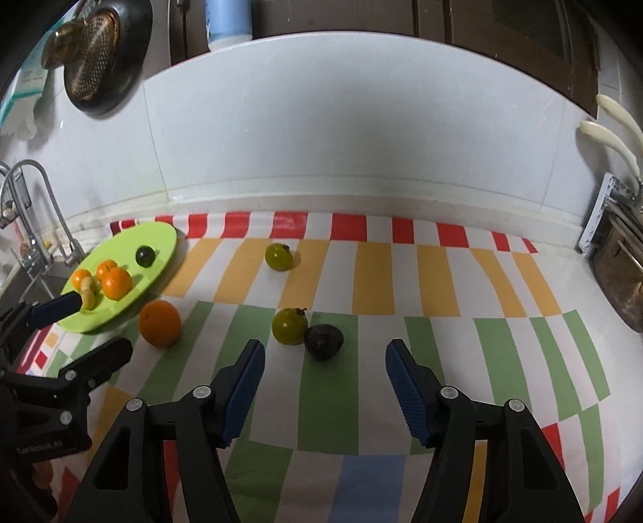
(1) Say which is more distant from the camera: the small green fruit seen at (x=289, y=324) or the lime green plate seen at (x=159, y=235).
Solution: lime green plate
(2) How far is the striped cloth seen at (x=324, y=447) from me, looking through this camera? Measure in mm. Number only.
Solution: 126
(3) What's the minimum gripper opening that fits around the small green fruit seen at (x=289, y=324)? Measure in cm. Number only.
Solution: 3
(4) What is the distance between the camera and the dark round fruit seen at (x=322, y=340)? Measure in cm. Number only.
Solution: 16
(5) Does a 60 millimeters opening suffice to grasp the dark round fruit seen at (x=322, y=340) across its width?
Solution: Yes.
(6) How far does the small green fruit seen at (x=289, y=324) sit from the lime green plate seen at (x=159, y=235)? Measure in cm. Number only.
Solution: 26
